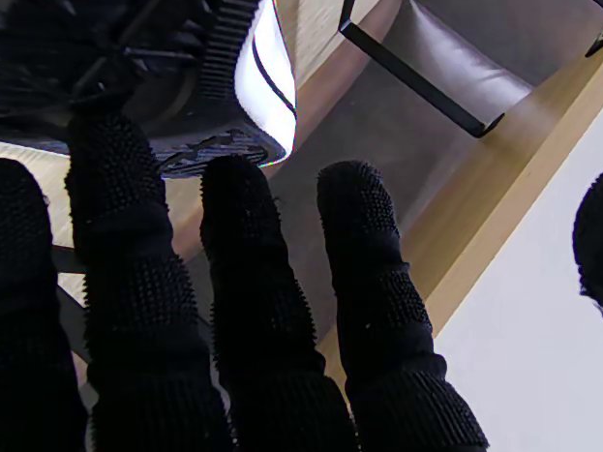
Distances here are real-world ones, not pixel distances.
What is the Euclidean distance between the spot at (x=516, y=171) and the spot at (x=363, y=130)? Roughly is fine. Approx. 24 cm.
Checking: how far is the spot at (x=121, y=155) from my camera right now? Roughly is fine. Approx. 9 cm.
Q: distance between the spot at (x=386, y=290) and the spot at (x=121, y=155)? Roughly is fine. Approx. 6 cm.
